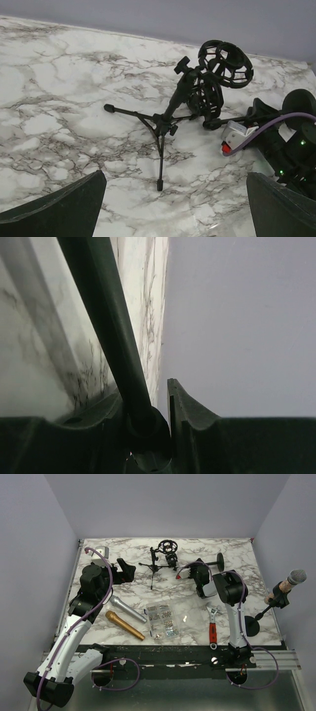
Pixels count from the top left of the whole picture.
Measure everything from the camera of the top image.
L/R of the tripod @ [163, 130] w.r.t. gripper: Left
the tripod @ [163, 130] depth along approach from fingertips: 9 in
